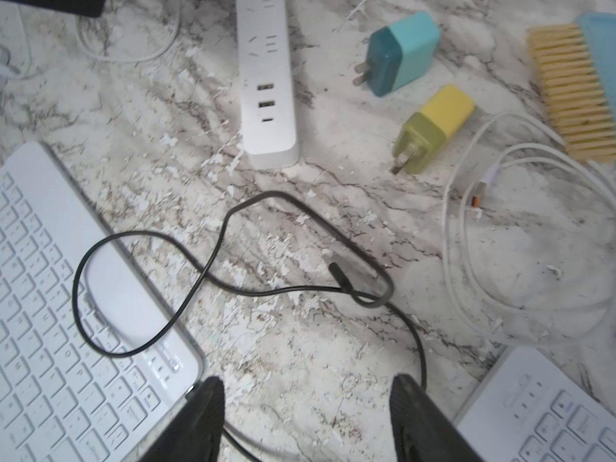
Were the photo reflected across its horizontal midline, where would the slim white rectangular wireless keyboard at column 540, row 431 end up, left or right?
right
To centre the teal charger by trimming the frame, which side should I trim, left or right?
left
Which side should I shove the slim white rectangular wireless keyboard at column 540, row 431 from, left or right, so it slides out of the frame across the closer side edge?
left
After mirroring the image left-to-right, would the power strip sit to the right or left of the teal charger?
right
